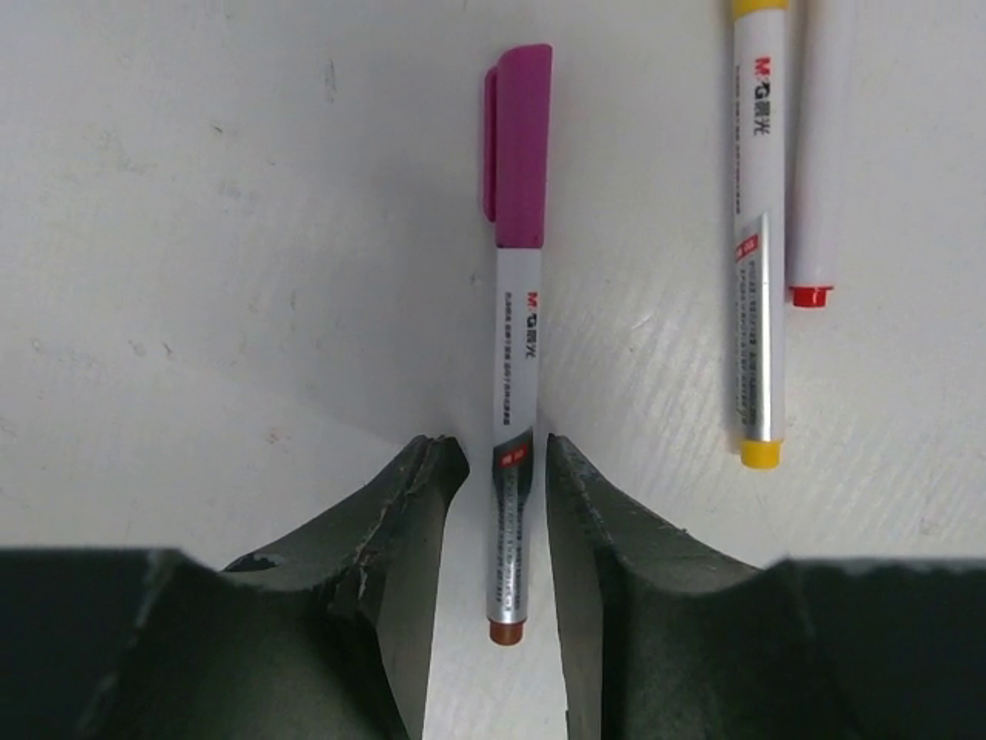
**Compute the depth of the magenta cap at column 518, row 84 in camera coordinates.**
approx. 5.0 inches

**Estimate the magenta cap at column 518, row 84's real width, not how big it looks in the image.**
approx. 0.6 inches

**What is the true length of the magenta cap at column 518, row 84, not its size in pixels?**
approx. 1.6 inches

